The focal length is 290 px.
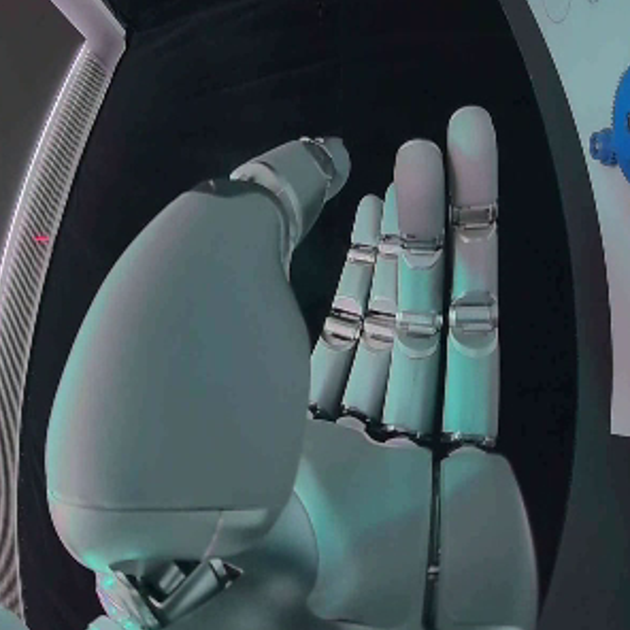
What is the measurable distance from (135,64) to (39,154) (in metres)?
0.631

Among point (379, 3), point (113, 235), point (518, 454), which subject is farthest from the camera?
point (113, 235)

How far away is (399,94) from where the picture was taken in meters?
0.667

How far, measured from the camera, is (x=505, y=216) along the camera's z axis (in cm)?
58.2

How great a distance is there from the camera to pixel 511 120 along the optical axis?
584mm

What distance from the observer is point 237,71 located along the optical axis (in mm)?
829

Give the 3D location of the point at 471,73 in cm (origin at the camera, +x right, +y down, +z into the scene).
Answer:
(45.1, -50.2, 61.6)

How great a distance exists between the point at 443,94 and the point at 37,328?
5.897 feet

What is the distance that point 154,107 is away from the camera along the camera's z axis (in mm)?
940

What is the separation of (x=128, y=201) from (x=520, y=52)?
1.395 m

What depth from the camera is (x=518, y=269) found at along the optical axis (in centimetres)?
57.1

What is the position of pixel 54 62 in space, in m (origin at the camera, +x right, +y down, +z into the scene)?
(-1.377, -1.019, 0.860)

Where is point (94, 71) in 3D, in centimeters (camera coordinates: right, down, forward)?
(-121.9, -104.8, 104.6)

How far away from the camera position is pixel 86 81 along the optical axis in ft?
3.348

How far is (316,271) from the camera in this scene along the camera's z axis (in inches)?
27.06

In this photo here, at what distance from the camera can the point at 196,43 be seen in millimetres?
913

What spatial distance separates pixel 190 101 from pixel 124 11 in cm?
108.1

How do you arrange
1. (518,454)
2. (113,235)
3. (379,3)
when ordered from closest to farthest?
(518,454)
(379,3)
(113,235)

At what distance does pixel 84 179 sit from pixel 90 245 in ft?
1.121

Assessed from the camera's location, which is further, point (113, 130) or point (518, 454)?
point (113, 130)

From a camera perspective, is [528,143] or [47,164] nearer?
[528,143]

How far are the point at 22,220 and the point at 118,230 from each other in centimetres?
65.8

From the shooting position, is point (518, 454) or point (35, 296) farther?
point (35, 296)
